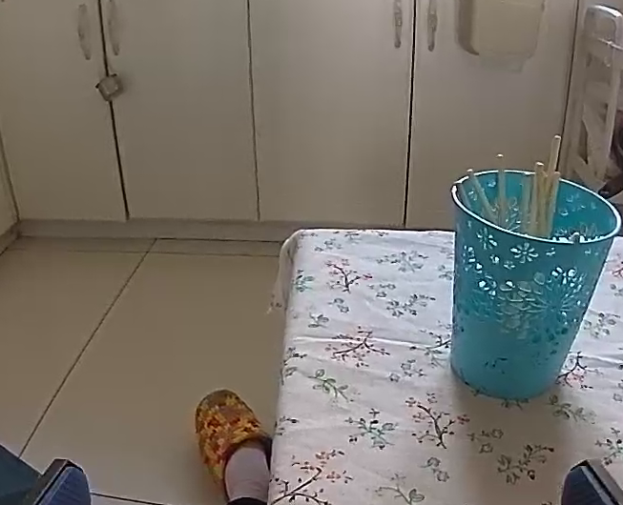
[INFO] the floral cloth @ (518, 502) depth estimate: 0.37 m
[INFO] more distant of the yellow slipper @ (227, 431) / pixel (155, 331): pixel (155, 331)
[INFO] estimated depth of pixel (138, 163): 1.47 m
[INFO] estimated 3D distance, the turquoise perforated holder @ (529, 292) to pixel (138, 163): 1.25 m
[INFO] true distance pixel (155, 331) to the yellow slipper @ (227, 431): 0.46 m
